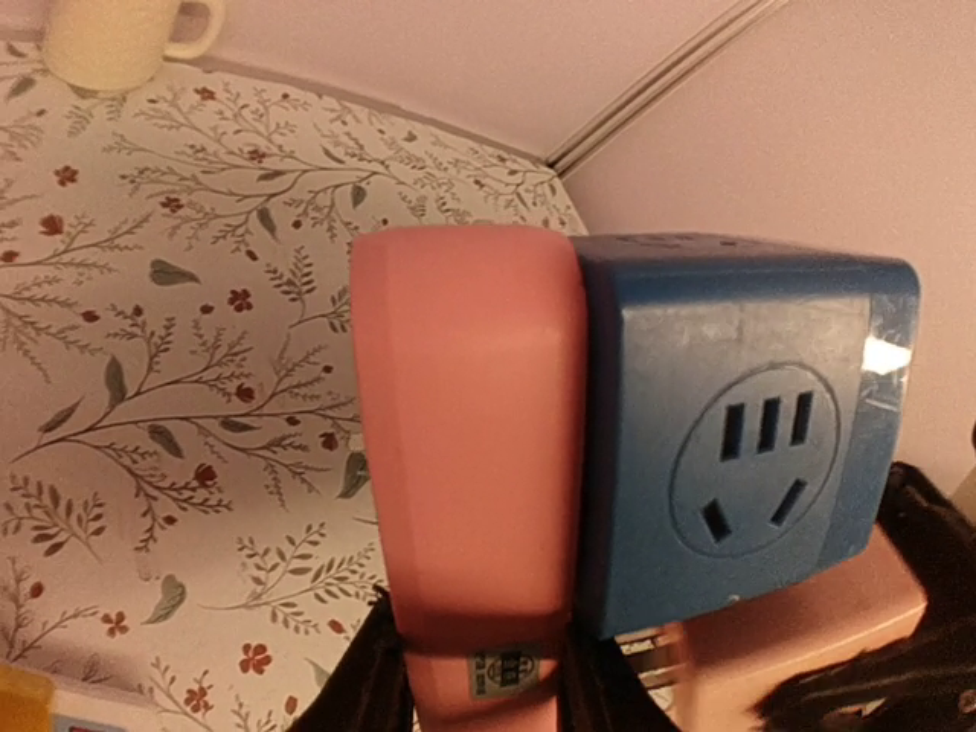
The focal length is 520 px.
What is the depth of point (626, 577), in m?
0.070
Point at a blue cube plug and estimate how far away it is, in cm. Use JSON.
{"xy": [751, 359], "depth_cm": 6.2}
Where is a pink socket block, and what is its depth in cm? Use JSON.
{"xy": [468, 313], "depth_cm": 6.1}
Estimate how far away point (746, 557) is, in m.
0.072
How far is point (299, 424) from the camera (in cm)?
28.0
